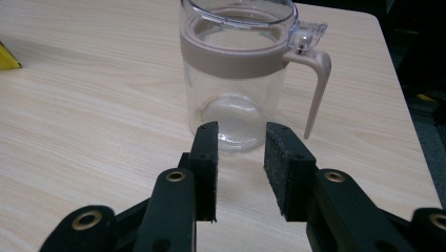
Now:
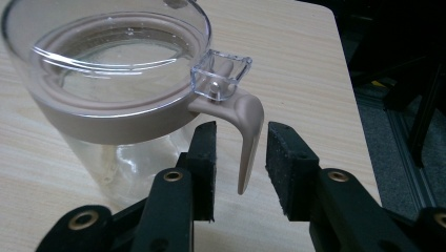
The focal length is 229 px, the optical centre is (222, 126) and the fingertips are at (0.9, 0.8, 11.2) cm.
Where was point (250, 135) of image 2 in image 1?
[324, 75]
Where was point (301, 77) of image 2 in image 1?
[348, 69]
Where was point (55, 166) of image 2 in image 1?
[164, 122]
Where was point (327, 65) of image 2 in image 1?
[373, 60]
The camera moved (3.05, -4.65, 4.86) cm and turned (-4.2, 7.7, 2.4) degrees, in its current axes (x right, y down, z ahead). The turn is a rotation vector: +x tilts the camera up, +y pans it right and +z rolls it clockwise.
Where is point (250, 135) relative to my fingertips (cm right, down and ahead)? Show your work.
In image 1: (324, 75)
Lens distortion: small
Without the rotation = (324, 75) rotated by (4.2, -7.7, -2.4) degrees = (288, 56)
Disparity in y = 56 - 135 = -79 px
Pixels from centre = 56 - 126 = -70 px
Depth = (focal length × move down - pixels from centre × move ahead) / disparity = (229 × (-4.65) - (-70) × 4.86) / (-79) = (-1064.85 - (-340.2)) / (-79) = -724.65 / (-79) = 9.2 cm
Right of the camera = (x - centre x) × depth / focal length = (250 - 222) × 9.2 / 229 = 1.1 cm
Down from the camera = (y - centre y) × depth / focal length = (135 - 126) × 9.2 / 229 = 0.4 cm
Offset = (right, down, depth) - fingertips = (1.1, 0.4, 9.2) - (0.9, 0.8, 11.2) = (0.2, -0.4, -2.0) cm
Would the fingertips close on that exact spot? maybe
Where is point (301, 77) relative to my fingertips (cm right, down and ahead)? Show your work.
In image 1: (348, 69)
Lens distortion: small
Without the rotation = (348, 69) rotated by (4.2, -7.7, -2.4) degrees = (310, 50)
Disparity in y = 50 - 77 = -27 px
Pixels from centre = 50 - 126 = -76 px
Depth = (focal length × move down - pixels from centre × move ahead) / disparity = (229 × (-4.65) - (-76) × 4.86) / (-27) = (-1064.85 - (-369.36)) / (-27) = -695.49 / (-27) = 25.8 cm
Right of the camera = (x - centre x) × depth / focal length = (301 - 222) × 25.8 / 229 = 8.9 cm
Down from the camera = (y - centre y) × depth / focal length = (77 - 126) × 25.8 / 229 = -5.5 cm
Offset = (right, down, depth) - fingertips = (8.9, -5.5, 25.8) - (0.9, 0.8, 11.2) = (8.0, -6.3, 14.6) cm
Would the fingertips close on that exact spot? no
